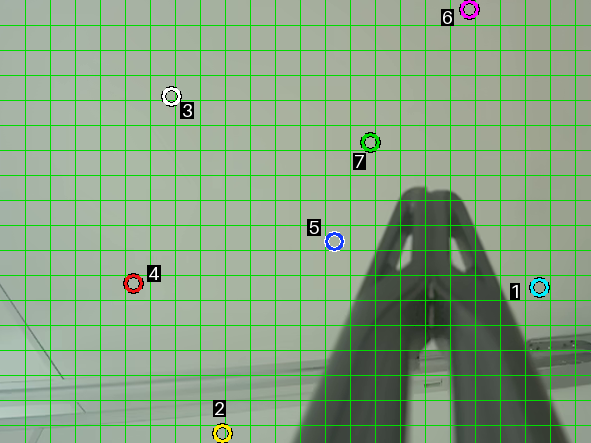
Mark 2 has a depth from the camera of 112.0 cm.
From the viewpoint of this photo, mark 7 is 82.9 cm away.
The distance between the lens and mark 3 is 82.1 cm.
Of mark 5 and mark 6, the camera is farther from mark 5.
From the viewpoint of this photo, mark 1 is 99.2 cm away.
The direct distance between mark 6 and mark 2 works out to 92.2 cm.
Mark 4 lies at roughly 108.0 cm from the camera.
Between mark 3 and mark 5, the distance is 37.3 cm.
